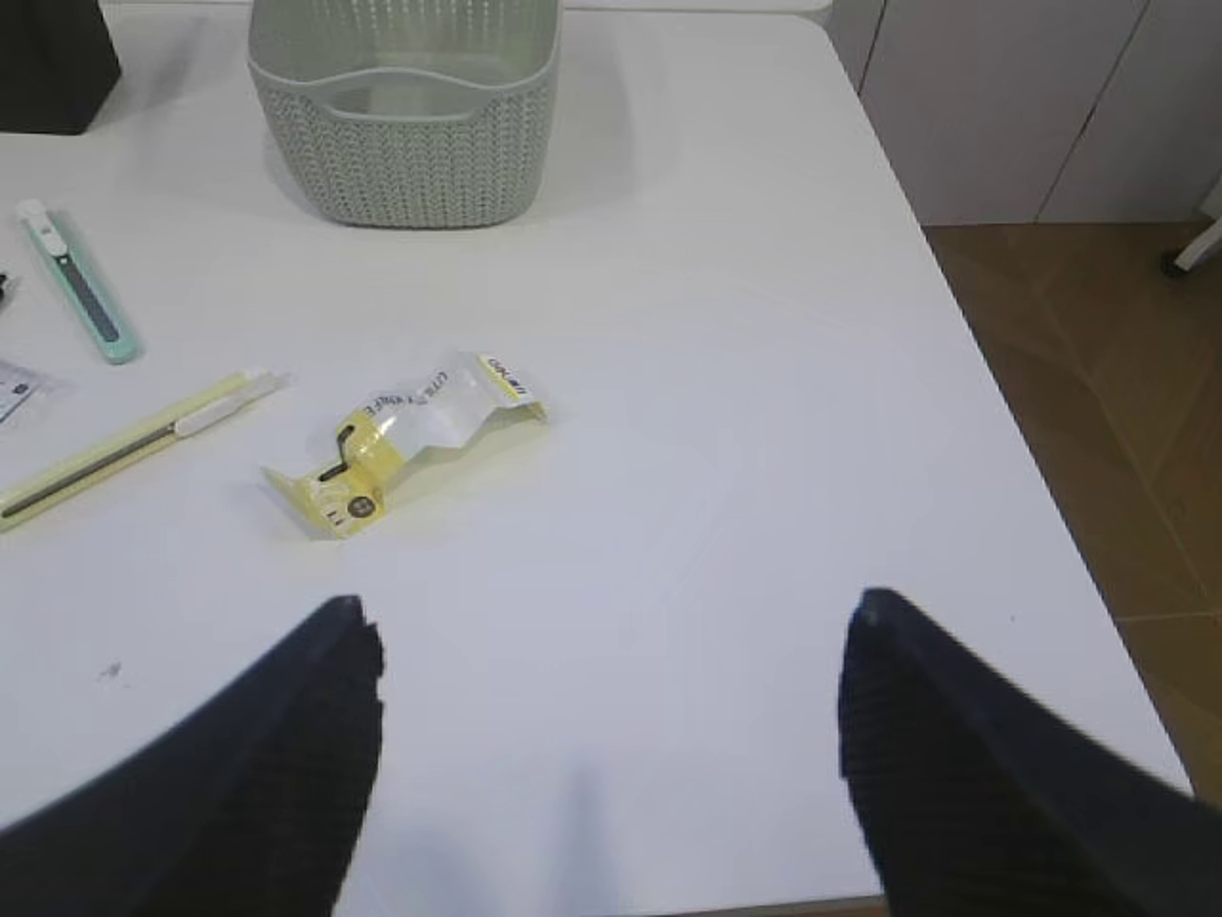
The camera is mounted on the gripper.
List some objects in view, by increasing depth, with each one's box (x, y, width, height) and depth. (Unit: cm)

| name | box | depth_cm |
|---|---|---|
| clear plastic packet | [263, 353, 283, 184] | 38.8 |
| yellow pen | [0, 373, 286, 158] | 40.8 |
| clear plastic packet | [0, 359, 65, 78] | 41.0 |
| teal utility knife | [17, 201, 122, 162] | 45.8 |
| black box | [0, 0, 120, 134] | 51.6 |
| gray plastic basket | [250, 0, 309, 227] | 57.5 |

